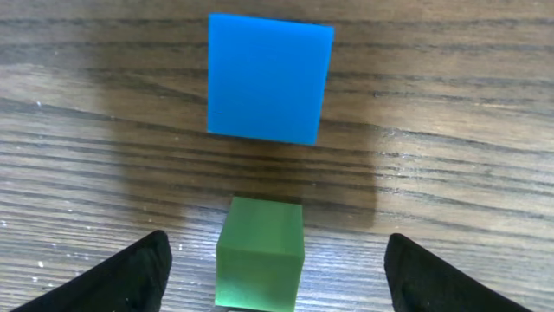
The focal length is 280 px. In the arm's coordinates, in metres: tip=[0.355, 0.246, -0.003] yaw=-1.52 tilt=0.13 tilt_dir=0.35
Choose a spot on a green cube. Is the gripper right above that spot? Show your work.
Green cube: at (259, 251)
Where the gripper would land: (276, 246)
Offset right in the picture ≈ -0.004 m
Offset up in the picture ≈ 0.010 m
Picture right, in the arm's axes = (cos(yaw), sin(yaw)) = (cos(-1.52), sin(-1.52)) = (0.051, -0.999)
Picture up, in the arm's axes = (-sin(yaw), cos(yaw)) = (0.999, 0.051)
Move = offset right × picture right + offset up × picture up = -0.004 × (0.051, -0.999) + 0.010 × (0.999, 0.051) = (0.010, 0.005) m
Target = tip + move = (0.355, 0.246) + (0.010, 0.005) = (0.365, 0.251) m
Distance to move = √(0.010² + 0.005²) = 0.011 m
Lined up (within 0.02 m)? 0.011 < 0.02, so yes
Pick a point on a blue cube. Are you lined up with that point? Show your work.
Blue cube: at (270, 78)
Where the gripper would land: (276, 246)
Offset right in the picture ≈ -0.001 m
Offset up in the picture ≈ 0.059 m
Picture right, in the arm's axes = (cos(yaw), sin(yaw)) = (cos(-1.52), sin(-1.52)) = (0.051, -0.999)
Picture up, in the arm's axes = (-sin(yaw), cos(yaw)) = (0.999, 0.051)
Move = offset right × picture right + offset up × picture up = -0.001 × (0.051, -0.999) + 0.059 × (0.999, 0.051) = (0.059, 0.004) m
Target = tip + move = (0.355, 0.246) + (0.059, 0.004) = (0.414, 0.250) m
Distance to move = √(0.059² + 0.004²) = 0.059 m
Lined up (within 0.02 m)? 0.059 ≥ 0.02, so no
